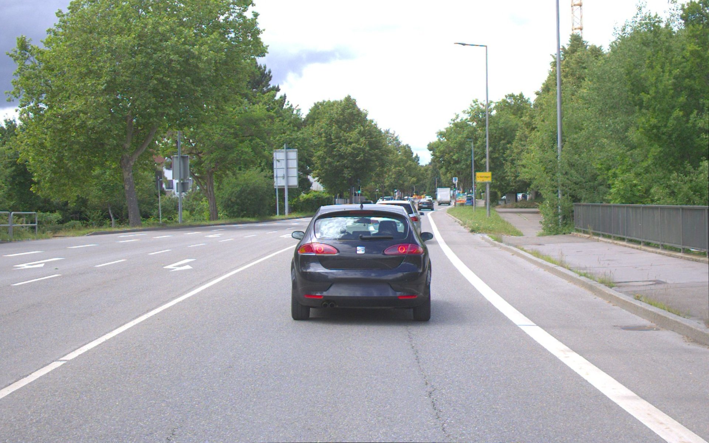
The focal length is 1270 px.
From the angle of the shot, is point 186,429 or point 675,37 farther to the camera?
point 675,37

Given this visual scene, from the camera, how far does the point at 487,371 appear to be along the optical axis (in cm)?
1116

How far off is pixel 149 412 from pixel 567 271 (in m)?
16.2

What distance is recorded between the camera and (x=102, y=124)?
6192 centimetres

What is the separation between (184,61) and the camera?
62756 millimetres

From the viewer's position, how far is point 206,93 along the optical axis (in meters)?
64.3

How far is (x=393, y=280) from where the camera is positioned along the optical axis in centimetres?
1451

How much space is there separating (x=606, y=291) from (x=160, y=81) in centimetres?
4593

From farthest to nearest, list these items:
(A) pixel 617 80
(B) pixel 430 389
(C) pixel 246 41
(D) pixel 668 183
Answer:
1. (C) pixel 246 41
2. (A) pixel 617 80
3. (D) pixel 668 183
4. (B) pixel 430 389

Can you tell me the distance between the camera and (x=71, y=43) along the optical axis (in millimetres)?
66823

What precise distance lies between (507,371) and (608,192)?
1372 inches

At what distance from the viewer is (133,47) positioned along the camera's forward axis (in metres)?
62.0

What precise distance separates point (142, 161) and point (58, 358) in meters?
56.2

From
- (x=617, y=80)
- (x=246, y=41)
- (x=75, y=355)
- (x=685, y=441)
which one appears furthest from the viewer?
(x=246, y=41)

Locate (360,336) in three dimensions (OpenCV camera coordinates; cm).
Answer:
(9, 130, 1389)

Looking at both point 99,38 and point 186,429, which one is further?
point 99,38

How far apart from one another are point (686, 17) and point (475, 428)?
35.0 metres

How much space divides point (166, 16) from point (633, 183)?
32.5 metres

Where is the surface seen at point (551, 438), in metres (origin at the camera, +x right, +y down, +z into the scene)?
(1.27, 1.40, 8.04)

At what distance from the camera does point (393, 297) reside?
1446 centimetres

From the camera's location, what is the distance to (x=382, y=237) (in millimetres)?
15567

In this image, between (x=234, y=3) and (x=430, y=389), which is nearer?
(x=430, y=389)

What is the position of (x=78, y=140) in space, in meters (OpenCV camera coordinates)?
(-14.23, -3.96, 65.75)
